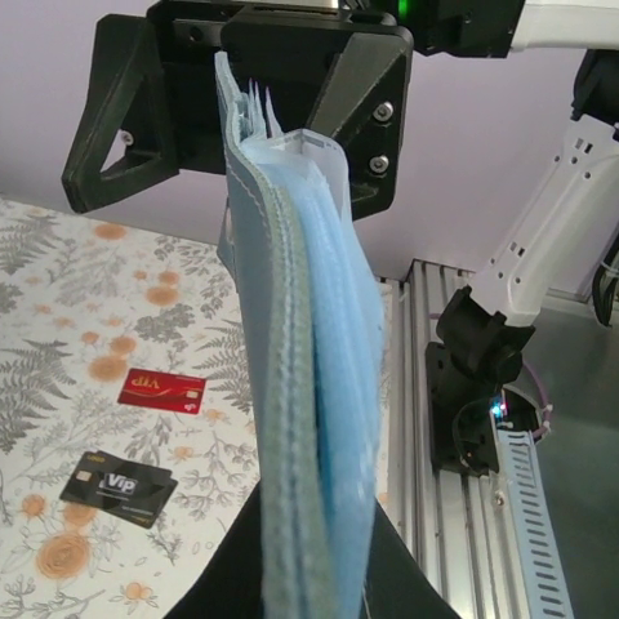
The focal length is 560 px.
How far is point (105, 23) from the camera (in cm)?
20.8
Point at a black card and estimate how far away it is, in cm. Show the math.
Position in the image: (114, 484)
Edges: (75, 471), (166, 502)
Size in pixels = √((166 − 75)² + (502 − 471)²) = 96 px
True size ≈ 8.8 cm
Distance from the camera = focal length × true size ÷ size in pixels = 560 × 8.8 ÷ 96 = 51.3 cm
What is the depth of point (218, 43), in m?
0.22
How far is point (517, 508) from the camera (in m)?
0.55
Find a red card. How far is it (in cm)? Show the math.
Position in the image: (155, 390)
Edges: (125, 385), (201, 397)
Size in pixels = √((201 − 125)² + (397 − 385)²) = 77 px
True size ≈ 8.3 cm
Distance from the camera = focal length × true size ÷ size in pixels = 560 × 8.3 ÷ 77 = 60.4 cm
